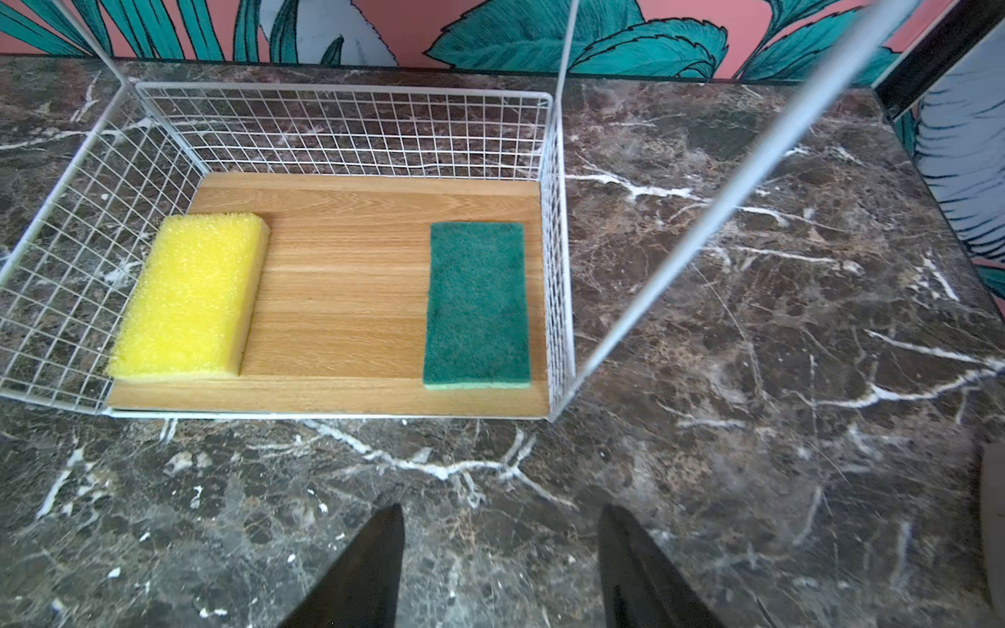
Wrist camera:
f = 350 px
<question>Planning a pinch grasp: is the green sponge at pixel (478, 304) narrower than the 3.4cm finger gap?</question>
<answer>No</answer>
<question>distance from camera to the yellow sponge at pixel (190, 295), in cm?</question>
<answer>24.0cm</answer>
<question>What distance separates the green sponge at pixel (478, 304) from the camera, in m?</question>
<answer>0.242m</answer>
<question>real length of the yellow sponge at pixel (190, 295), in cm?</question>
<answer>11.6cm</answer>
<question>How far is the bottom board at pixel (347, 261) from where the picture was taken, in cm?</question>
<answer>27.7cm</answer>
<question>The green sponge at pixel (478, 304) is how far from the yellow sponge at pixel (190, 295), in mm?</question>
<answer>197mm</answer>
